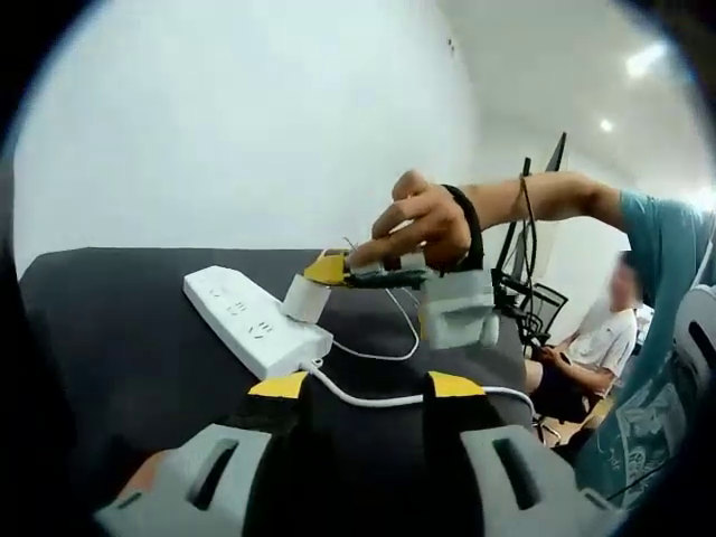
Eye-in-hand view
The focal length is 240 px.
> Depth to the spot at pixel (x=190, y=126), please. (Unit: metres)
0.321 m
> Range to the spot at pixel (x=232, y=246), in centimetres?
53.5 cm
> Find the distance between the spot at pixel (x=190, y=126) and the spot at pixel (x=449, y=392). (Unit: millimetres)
570 mm
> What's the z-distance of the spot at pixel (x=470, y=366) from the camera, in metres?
0.315 m
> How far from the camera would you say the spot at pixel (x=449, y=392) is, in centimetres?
8.5 cm
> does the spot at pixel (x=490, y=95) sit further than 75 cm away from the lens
yes
